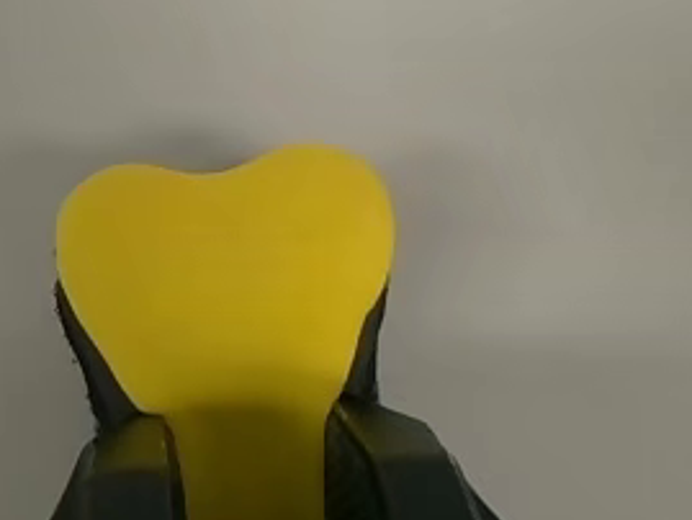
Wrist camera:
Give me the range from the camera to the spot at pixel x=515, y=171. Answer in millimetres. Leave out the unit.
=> 125
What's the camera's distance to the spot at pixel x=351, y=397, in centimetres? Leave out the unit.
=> 9.4
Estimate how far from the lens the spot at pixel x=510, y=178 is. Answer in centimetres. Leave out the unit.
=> 12.4
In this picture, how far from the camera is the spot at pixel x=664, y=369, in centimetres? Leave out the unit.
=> 12.2
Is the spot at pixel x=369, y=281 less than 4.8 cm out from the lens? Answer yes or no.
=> No.
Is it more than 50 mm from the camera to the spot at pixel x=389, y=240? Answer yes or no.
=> Yes.
